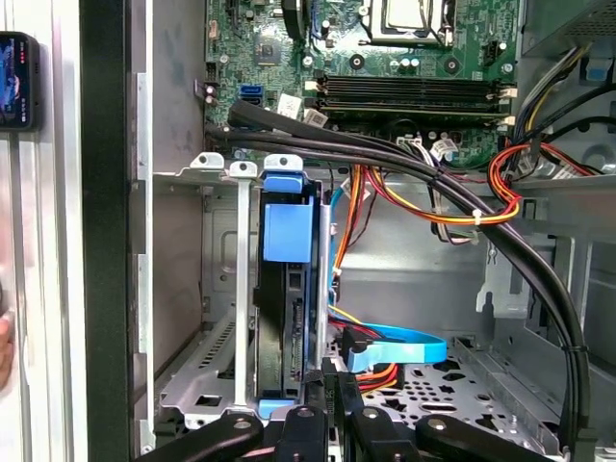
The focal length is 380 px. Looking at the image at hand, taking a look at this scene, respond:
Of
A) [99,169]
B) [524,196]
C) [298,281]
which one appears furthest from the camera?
[524,196]

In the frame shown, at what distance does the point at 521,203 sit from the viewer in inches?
11.16

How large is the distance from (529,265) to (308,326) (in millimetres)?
132

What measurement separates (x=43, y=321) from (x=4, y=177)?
0.133 meters

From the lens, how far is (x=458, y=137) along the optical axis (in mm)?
298

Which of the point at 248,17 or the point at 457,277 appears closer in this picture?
the point at 248,17

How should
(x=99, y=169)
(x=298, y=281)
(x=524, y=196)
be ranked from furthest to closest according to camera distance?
(x=524, y=196) > (x=298, y=281) > (x=99, y=169)

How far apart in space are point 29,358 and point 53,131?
20.7cm

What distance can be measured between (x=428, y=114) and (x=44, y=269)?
13.76 inches

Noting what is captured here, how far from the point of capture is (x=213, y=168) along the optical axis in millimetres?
170

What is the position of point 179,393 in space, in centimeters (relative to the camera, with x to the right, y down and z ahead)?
(-6.5, 8.0, 19.2)

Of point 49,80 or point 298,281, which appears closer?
point 298,281

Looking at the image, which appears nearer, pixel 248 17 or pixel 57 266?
pixel 248 17

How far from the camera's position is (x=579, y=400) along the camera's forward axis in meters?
0.192

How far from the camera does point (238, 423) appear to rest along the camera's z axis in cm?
10.4

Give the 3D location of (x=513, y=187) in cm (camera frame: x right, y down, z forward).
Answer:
(15.5, -3.7, 28.5)

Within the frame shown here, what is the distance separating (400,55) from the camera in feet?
0.975

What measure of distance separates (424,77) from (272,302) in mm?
225

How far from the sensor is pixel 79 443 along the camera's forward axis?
13.79 inches

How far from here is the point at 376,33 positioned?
29.2cm

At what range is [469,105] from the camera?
11.72 inches

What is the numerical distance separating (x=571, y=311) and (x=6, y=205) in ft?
1.421

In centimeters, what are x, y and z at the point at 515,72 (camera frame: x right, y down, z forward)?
(16.6, -13.1, 30.2)
